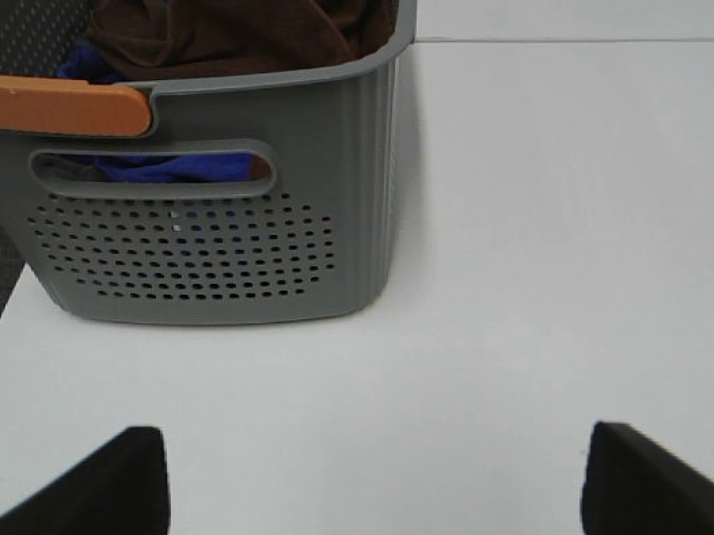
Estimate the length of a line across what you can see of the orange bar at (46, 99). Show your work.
True size ≈ 2.6 cm
Endpoints: (44, 133), (48, 77)
Size in the image = √((48 − 44)² + (133 − 77)²) = 56 px
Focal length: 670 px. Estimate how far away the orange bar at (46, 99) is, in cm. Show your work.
Depth = focal length × true size / size in the image = 670 × 2.6 / 56 = 31.1 cm
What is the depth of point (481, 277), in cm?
48.4
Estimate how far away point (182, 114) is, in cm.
30.7
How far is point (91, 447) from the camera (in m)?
0.40
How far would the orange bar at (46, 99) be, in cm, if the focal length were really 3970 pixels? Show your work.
Depth = focal length × true size / size in the image = 3970 × 2.6 / 56 = 184.3 cm
